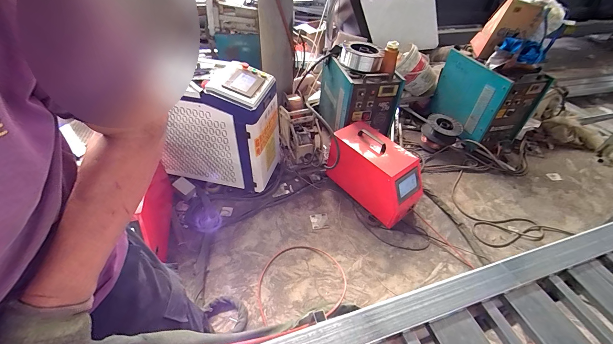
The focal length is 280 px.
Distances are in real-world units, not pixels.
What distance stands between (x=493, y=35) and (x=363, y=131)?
3.751 ft

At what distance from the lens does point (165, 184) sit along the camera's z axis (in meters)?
1.595

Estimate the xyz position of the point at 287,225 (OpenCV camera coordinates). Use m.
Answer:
(-0.112, 0.311, 1.592)

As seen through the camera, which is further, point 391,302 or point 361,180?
point 361,180

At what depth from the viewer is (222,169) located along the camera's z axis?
1.590m

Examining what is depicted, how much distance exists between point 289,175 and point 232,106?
27.40 inches

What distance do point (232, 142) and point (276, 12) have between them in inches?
30.89

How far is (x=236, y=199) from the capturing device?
5.529 ft

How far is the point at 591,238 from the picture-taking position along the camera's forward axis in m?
0.572

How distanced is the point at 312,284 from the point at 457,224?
954 mm

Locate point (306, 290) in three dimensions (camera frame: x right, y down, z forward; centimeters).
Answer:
(-0.1, 57.2, 132.7)

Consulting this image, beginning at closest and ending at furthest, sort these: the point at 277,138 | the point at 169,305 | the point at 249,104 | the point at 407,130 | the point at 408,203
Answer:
the point at 169,305
the point at 249,104
the point at 408,203
the point at 277,138
the point at 407,130

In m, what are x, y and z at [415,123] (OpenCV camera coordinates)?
(0.943, -0.423, 2.396)

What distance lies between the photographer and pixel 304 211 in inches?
66.16

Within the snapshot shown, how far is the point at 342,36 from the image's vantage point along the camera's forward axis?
2.514m

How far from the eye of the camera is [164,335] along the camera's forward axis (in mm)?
476

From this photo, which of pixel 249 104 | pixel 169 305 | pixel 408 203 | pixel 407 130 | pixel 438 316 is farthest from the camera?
pixel 407 130

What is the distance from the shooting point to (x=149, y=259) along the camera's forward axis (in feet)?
1.938

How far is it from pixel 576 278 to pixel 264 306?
3.616 ft

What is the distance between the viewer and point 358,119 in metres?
1.800

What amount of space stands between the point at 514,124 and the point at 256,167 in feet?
6.023

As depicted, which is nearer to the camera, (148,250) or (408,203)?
(148,250)

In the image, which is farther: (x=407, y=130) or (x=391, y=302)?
(x=407, y=130)
